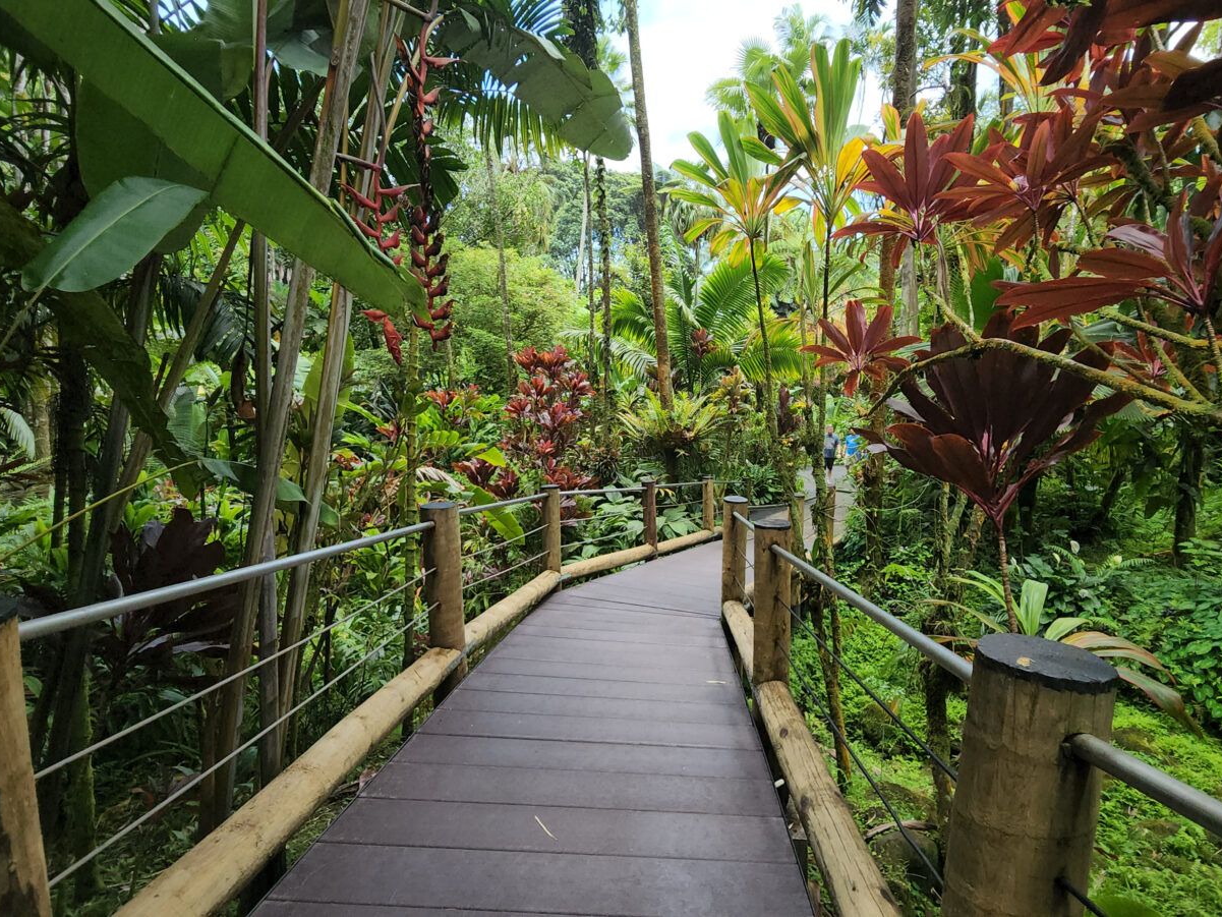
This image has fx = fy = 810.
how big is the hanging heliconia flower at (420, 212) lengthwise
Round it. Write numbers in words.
Eighty-one centimetres
